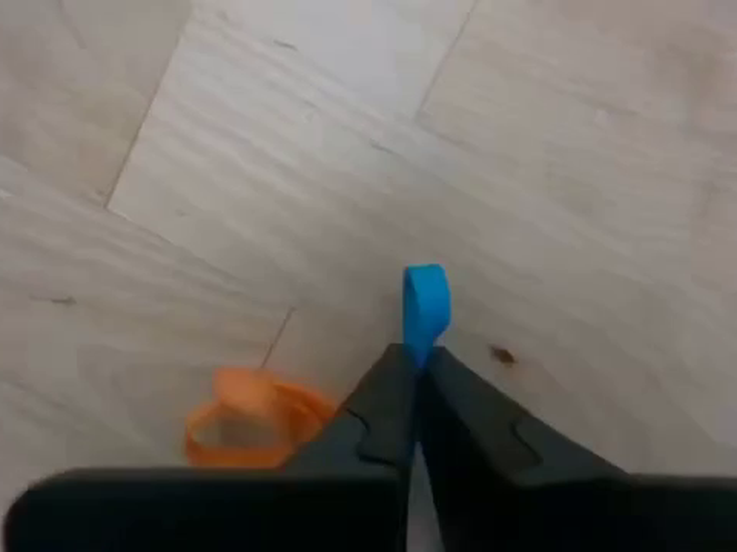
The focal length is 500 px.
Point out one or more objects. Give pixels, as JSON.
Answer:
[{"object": "blue band", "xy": [426, 312]}]

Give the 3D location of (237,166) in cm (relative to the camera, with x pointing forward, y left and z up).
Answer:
(10.5, 2.8, 2.3)

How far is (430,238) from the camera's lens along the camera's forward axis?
0.105 m

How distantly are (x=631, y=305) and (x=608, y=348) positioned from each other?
0.010m

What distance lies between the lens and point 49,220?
0.108 metres

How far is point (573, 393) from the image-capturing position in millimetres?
108

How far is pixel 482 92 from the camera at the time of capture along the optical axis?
0.333 ft

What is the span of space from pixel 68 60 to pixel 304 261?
0.065m

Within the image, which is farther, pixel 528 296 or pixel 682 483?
pixel 528 296

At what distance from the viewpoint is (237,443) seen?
11.1 cm

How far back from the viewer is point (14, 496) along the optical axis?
115mm

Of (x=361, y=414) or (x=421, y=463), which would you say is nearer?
(x=361, y=414)

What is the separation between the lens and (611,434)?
0.108 m

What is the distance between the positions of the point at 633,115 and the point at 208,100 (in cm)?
8.8

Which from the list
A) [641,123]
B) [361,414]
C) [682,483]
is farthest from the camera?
[641,123]

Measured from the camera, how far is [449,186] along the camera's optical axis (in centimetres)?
10.4

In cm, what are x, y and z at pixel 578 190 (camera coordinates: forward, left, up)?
(10.3, -4.4, 1.8)

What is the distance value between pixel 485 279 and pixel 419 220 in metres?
0.019
